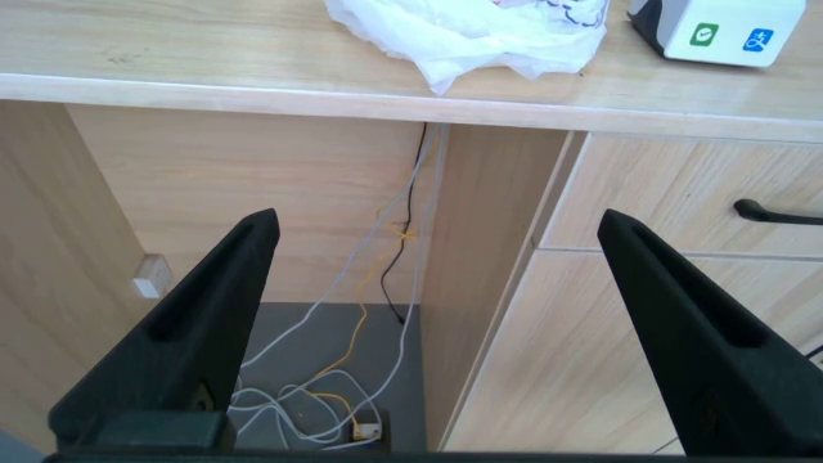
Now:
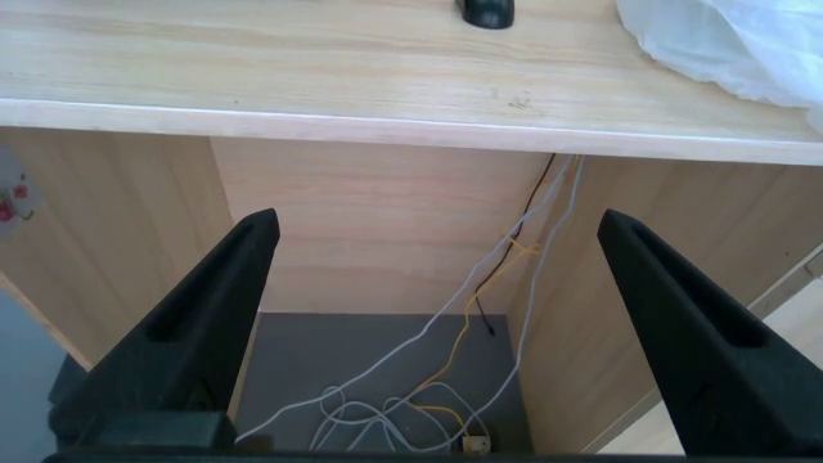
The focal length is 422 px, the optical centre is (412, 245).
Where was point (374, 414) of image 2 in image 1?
[267, 401]
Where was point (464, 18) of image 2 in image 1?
out of view
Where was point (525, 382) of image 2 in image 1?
[425, 369]
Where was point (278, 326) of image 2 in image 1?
hidden
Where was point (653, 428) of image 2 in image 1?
[487, 412]
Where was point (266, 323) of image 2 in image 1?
hidden
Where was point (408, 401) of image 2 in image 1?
[304, 389]
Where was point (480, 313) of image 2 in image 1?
[391, 302]
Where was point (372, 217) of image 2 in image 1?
[257, 203]
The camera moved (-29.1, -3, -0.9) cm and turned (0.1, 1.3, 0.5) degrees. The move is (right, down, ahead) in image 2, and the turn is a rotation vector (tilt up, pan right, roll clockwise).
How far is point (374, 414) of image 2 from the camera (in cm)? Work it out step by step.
Same point in image 1: (267, 401)
Lens distortion: small
Without the rotation = (267, 401) rotated by (-0.1, -1.3, -0.5) degrees = (257, 404)
Shift in x = 257 - 374 = -117 px
Pixels from centre = 257 - 412 = -155 px
Depth = (focal length * move right - pixels from centre * move ahead) / shift = (422 * (-29.1) - (-155) * (-0.9)) / (-117) = (-12280.2 - 139.5) / (-117) = -12419.7 / (-117) = 106.2 cm
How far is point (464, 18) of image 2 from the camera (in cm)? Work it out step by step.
Same point in image 1: out of view, so can't triangulate
Depth ≈ 40.8 cm
